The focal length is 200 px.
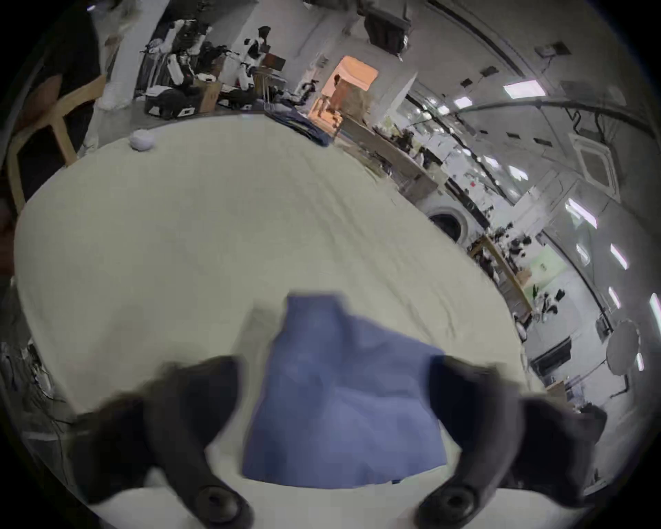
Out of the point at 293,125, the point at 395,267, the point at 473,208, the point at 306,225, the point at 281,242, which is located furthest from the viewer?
the point at 473,208

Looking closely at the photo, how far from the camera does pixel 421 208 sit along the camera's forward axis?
1.38 m

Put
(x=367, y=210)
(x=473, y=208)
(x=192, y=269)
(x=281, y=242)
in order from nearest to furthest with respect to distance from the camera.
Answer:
(x=192, y=269), (x=281, y=242), (x=367, y=210), (x=473, y=208)

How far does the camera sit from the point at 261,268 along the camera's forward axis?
8.25 inches

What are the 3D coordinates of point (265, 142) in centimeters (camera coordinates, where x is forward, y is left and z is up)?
(42.3, 16.8, 31.6)

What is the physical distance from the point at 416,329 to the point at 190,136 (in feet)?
1.86

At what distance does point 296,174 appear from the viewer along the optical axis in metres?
0.39

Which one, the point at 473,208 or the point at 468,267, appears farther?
the point at 473,208

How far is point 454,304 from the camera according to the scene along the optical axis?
45.2 cm

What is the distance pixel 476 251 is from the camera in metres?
1.47

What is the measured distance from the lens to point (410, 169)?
1.32 metres

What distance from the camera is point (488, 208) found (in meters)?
5.08

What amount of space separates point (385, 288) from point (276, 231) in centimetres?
19.1

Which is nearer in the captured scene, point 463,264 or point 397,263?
point 397,263

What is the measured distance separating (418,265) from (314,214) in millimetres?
285

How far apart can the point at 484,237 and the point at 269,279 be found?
1799mm

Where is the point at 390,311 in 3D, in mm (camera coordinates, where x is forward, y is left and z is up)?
(285, -91, -71)

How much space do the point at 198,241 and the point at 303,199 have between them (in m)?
0.21

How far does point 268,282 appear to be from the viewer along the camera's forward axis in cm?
20.4

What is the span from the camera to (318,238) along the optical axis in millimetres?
295

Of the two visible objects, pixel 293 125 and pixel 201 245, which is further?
pixel 293 125

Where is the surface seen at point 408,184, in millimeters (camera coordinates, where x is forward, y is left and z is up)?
(1568, -691, 720)
